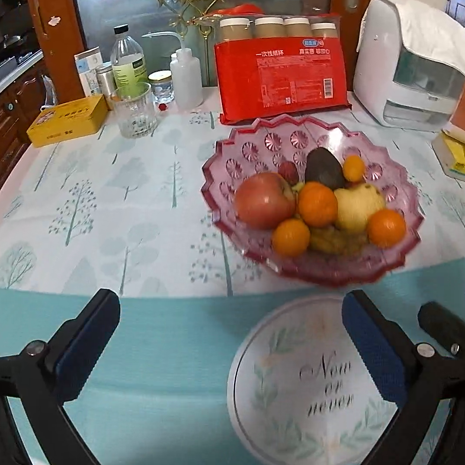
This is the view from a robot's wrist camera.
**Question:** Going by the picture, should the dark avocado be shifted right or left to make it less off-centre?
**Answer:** left

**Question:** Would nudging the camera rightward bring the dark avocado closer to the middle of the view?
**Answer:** yes

